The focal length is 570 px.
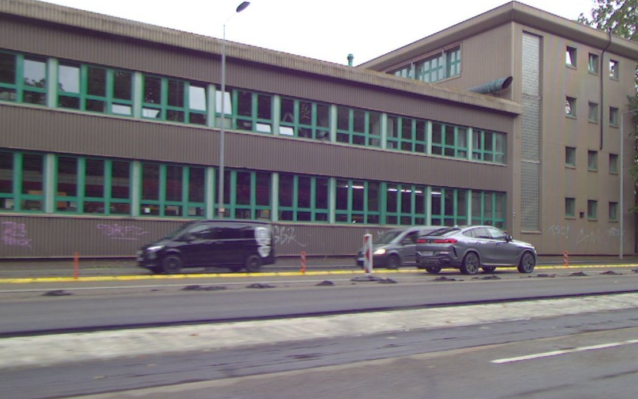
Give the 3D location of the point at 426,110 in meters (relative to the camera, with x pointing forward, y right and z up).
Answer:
(35.57, 6.63, 5.24)

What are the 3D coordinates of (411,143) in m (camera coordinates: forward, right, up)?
(35.01, 5.61, 3.25)

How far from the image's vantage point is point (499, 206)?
131 ft

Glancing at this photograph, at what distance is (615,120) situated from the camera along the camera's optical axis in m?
46.9

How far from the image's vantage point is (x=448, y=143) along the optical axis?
44.1 m

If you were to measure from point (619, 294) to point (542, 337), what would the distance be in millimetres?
7729

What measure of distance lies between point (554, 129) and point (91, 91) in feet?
105

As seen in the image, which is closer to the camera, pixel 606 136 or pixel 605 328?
pixel 605 328

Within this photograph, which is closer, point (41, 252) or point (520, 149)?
point (41, 252)

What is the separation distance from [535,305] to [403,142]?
31538mm

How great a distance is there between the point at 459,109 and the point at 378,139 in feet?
23.1

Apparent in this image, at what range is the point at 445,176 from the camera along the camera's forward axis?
119 feet

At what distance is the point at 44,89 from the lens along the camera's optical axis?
24.0 meters

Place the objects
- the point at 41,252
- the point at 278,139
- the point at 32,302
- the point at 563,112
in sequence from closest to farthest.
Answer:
the point at 32,302, the point at 41,252, the point at 278,139, the point at 563,112

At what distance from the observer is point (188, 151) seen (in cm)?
2700

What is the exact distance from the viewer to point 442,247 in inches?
740

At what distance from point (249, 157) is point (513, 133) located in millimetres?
20496

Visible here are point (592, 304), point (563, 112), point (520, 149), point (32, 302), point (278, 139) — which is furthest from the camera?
point (563, 112)

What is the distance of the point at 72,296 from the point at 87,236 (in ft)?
53.7

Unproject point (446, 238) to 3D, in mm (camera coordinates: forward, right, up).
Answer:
(18947, 4224, -1244)

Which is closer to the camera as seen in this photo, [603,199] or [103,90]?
[103,90]

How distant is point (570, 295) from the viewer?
13573 mm

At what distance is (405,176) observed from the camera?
113 feet
